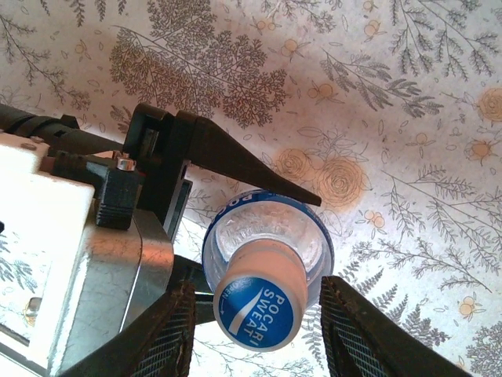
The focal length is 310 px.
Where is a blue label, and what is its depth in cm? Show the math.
Position in the image: (255, 309)
Endpoints: (219, 312), (292, 312)
Span in pixels = 292 − 219 = 73 px
Physical span ≈ 2.4 cm
Distance = focal length × physical span / span in pixels = 310 × 2.4 / 73 = 10.2 cm
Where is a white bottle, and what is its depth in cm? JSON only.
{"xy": [267, 249], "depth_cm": 11.5}
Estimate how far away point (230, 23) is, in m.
0.26
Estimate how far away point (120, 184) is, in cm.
8.1
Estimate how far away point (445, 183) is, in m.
0.25
